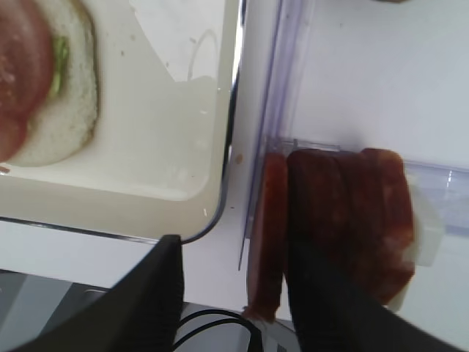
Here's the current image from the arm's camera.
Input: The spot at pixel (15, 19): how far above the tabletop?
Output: 1.0 in
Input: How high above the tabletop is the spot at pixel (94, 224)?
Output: 0.9 in
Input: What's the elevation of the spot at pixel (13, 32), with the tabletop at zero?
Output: 1.0 in
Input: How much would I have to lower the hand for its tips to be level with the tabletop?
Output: 2.6 in
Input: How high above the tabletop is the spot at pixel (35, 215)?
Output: 0.9 in
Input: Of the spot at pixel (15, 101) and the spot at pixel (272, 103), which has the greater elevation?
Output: the spot at pixel (15, 101)
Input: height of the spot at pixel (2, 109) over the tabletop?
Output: 1.0 in
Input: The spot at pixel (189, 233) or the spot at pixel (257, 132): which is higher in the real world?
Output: the spot at pixel (189, 233)
